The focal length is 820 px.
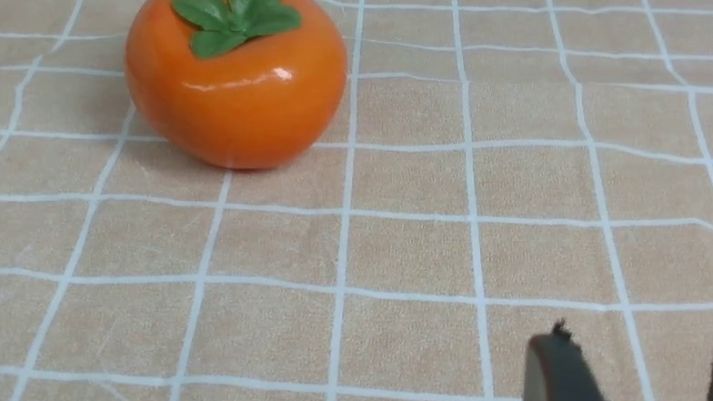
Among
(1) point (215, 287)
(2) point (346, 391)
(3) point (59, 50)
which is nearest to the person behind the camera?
(2) point (346, 391)

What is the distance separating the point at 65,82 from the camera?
1.213 ft

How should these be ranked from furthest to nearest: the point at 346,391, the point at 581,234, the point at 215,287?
the point at 581,234 → the point at 215,287 → the point at 346,391

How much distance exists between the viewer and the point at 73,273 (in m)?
0.290

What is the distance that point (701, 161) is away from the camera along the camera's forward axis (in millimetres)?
337

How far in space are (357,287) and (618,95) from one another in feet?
0.520

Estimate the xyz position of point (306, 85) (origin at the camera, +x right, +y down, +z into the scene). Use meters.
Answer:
(-0.018, -0.042, 0.298)

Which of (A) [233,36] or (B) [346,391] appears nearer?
(B) [346,391]

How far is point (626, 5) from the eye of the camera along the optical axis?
1.386 feet

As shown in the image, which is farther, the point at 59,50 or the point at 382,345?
the point at 59,50

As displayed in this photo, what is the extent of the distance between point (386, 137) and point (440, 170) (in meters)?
0.029

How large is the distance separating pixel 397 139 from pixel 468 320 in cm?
9.6

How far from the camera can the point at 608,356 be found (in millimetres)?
268

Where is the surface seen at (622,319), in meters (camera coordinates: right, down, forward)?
(0.088, 0.040, 0.279)

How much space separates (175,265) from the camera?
289mm

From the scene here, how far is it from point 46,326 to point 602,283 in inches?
7.44

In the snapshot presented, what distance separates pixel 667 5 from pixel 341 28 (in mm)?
165

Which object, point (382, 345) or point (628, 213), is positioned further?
point (628, 213)

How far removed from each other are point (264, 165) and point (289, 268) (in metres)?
0.047

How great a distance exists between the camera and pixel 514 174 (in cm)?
33.0

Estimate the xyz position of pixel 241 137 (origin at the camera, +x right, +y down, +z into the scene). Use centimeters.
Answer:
(-4.2, -2.3, 29.9)

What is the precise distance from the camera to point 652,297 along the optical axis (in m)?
0.286

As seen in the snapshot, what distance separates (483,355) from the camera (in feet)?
0.875
